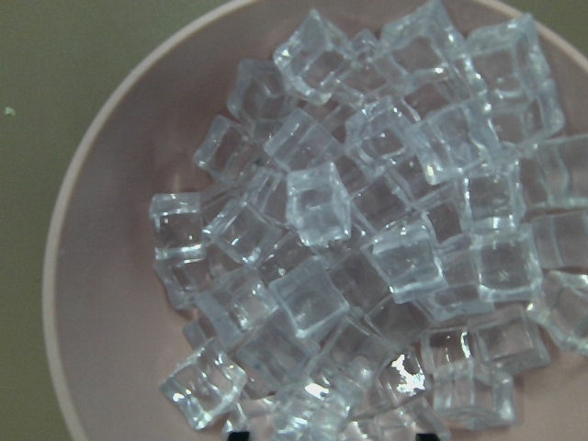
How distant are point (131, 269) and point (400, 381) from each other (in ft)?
0.378

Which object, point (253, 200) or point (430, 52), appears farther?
point (253, 200)

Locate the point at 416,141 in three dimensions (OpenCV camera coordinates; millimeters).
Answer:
(46, -29, 162)

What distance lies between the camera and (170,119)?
0.160 m

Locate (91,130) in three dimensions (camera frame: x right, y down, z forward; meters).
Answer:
(-0.064, -0.028, 0.134)

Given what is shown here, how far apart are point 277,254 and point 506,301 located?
0.091m

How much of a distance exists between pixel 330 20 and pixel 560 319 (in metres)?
0.139

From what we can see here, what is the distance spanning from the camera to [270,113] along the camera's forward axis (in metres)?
0.171

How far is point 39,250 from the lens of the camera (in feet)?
0.737

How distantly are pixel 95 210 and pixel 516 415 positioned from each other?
6.85 inches

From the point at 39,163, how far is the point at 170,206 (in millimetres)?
109

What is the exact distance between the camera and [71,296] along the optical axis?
0.134 metres

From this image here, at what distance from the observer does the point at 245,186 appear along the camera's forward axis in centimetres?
17.7

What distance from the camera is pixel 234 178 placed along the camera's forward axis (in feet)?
0.585

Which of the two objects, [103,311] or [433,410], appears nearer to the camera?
[103,311]

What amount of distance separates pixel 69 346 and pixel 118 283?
0.104 ft

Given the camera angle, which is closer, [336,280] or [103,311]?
[103,311]

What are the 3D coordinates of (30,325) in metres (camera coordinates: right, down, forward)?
(-0.136, 0.055, 0.218)

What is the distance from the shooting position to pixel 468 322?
17.1cm

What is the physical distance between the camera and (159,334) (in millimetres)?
172

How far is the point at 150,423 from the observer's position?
0.152m
